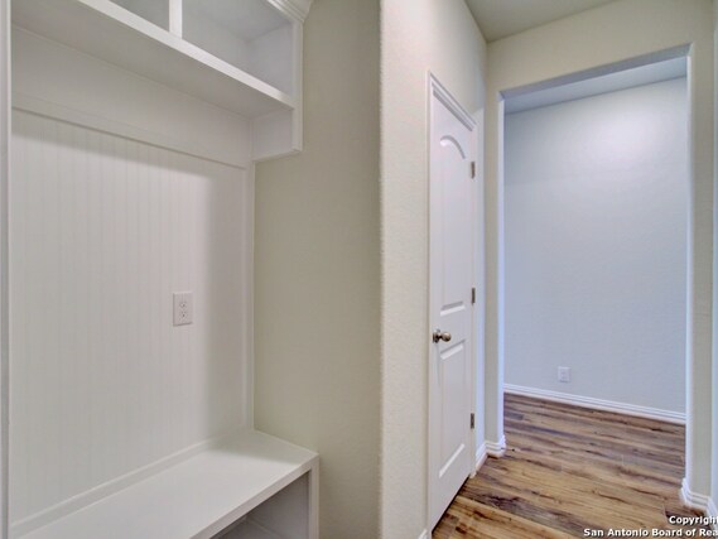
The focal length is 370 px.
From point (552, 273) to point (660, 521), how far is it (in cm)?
202

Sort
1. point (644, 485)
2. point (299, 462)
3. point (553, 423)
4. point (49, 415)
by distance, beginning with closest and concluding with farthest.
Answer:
1. point (49, 415)
2. point (299, 462)
3. point (644, 485)
4. point (553, 423)

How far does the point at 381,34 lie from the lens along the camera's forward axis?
1.33m

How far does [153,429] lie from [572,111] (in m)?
3.90

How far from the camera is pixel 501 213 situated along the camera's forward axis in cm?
249

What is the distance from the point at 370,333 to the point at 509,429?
2115 millimetres

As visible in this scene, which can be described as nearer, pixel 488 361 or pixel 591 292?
pixel 488 361

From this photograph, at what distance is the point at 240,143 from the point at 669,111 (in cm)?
338

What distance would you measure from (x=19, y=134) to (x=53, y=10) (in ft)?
1.16

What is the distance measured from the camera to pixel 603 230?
3.21m

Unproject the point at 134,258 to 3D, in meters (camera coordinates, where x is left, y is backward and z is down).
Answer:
(0.81, -1.30, -0.04)

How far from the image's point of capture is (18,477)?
103 centimetres

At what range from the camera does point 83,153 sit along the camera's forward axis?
117 cm

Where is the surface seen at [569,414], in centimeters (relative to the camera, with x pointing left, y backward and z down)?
(-177, -313, 122)

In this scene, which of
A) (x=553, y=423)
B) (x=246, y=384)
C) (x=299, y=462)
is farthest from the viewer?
(x=553, y=423)

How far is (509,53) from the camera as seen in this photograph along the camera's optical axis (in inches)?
96.2

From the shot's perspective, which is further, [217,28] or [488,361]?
[488,361]

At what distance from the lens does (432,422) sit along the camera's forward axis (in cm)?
167

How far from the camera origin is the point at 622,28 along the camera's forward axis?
2129 mm

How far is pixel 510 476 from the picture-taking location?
2215mm

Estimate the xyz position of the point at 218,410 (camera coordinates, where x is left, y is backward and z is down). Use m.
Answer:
(0.62, -1.59, 0.62)

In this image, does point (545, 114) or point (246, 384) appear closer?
point (246, 384)

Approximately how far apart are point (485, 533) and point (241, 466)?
3.96 feet
